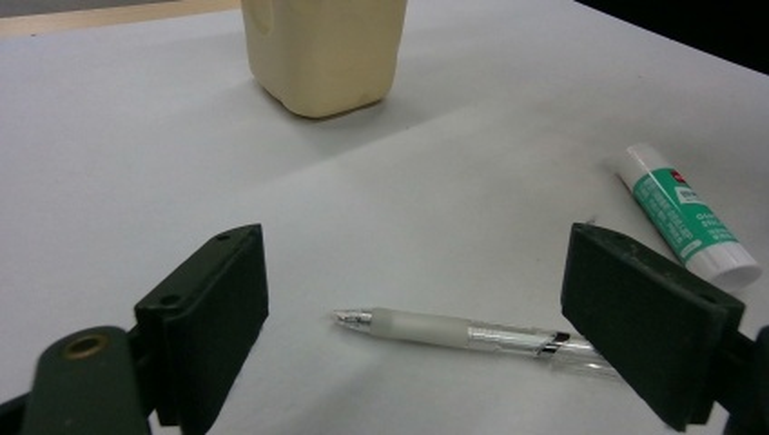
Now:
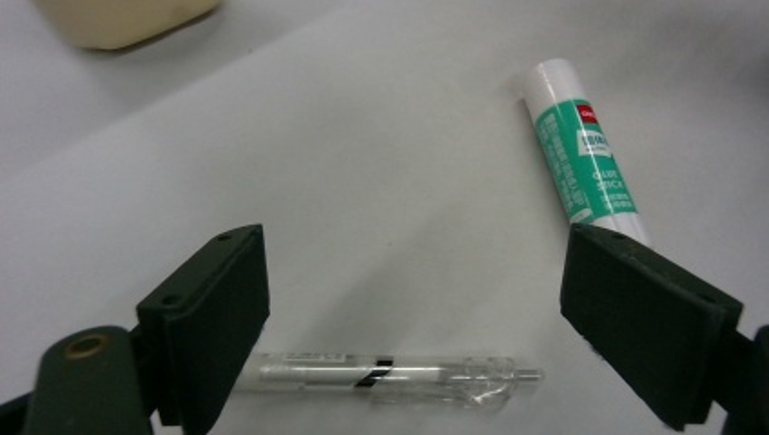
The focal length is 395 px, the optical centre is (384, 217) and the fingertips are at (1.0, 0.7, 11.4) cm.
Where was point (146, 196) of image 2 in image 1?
[348, 212]
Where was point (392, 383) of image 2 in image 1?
[566, 353]
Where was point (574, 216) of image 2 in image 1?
[685, 248]
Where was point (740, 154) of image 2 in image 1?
out of view
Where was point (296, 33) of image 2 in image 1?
[439, 119]
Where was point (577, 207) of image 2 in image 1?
[687, 241]
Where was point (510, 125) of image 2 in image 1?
[610, 190]
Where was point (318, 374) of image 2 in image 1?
[509, 341]
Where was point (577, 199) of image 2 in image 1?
[687, 234]
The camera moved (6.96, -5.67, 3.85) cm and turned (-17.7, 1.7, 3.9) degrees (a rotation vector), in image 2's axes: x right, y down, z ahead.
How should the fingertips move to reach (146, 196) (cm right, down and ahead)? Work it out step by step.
In image 1: (348, 212)
Lens distortion: small
Without the rotation = (348, 212) rotated by (17.7, -1.7, -3.9) degrees = (329, 88)
Parallax in x = 329 - 146 = 183 px
Pixels from centre = 329 - 384 = -55 px
Depth = (focal length * move right - pixels from centre * move ahead) / parallax = (395 * 6.96 - (-55) * 3.85) / 183 = (2749.2 - (-211.75)) / 183 = 2960.95 / 183 = 16.2 cm
Right of the camera = (x - centre x) * depth / focal length = (146 - 384) * 16.2 / 395 = -9.8 cm
Down from the camera = (y - centre y) * depth / focal length = (196 - 217) * 16.2 / 395 = -0.9 cm
Offset = (right, down, depth) - fingertips = (-9.8, -0.9, 16.2) - (1.0, 0.7, 11.4) = (-10.8, -1.6, 4.8) cm
Would closing now pinch that exact spot? no
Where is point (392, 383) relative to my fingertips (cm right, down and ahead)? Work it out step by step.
In image 1: (566, 353)
Lens distortion: small
Without the rotation = (566, 353) rotated by (17.7, -1.7, -3.9) degrees = (548, 214)
Parallax in y = 214 - 383 = -169 px
Pixels from centre = 214 - 217 = -3 px
Depth = (focal length * move down - pixels from centre * move ahead) / parallax = (395 * (-5.67) - (-3) * 3.85) / (-169) = (-2239.65 - (-11.55)) / (-169) = -2228.1 / (-169) = 13.2 cm
Right of the camera = (x - centre x) * depth / focal length = (392 - 384) * 13.2 / 395 = 0.3 cm
Down from the camera = (y - centre y) * depth / focal length = (383 - 217) * 13.2 / 395 = 5.5 cm
Offset = (right, down, depth) - fingertips = (0.3, 5.5, 13.2) - (1.0, 0.7, 11.4) = (-0.7, 4.8, 1.8) cm
Would closing now pinch that exact spot? no
